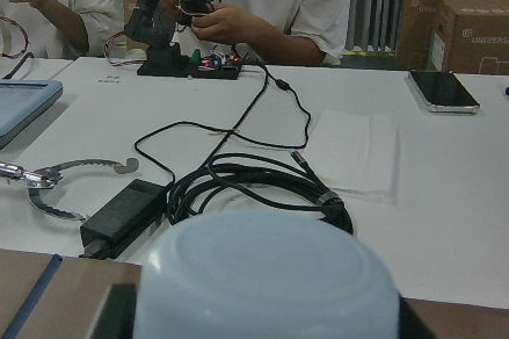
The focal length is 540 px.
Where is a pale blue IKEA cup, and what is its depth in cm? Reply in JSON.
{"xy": [260, 300], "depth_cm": 10.9}
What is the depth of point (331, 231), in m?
0.14
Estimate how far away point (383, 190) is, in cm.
66.8
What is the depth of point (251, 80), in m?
1.01
